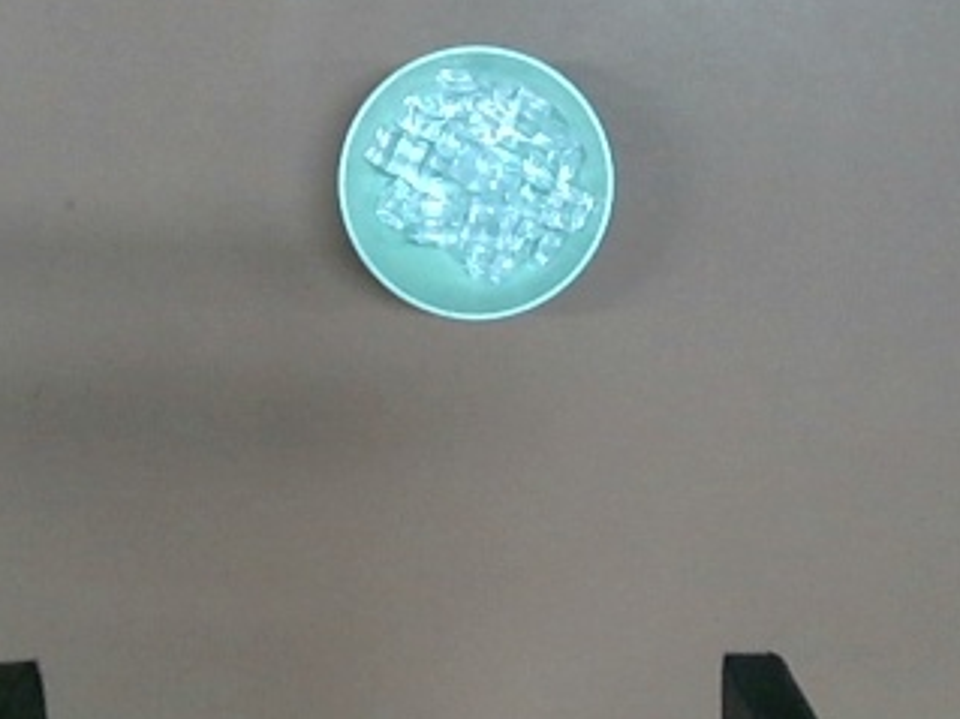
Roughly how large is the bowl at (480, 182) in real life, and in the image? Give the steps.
True size ≈ 13.9 cm
Opposite edges: (338, 183), (615, 183)
Size in pixels = 615 - 338 = 277 px
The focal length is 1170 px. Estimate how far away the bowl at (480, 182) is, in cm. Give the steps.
Distance from the camera = focal length × true size / size in pixels = 1170 × 13.9 / 277 = 58.7 cm
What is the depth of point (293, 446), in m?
0.65
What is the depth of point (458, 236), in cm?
60.5
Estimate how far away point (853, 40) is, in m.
0.61
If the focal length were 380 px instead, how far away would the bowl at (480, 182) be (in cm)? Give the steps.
Distance from the camera = focal length × true size / size in pixels = 380 × 13.9 / 277 = 19.1 cm
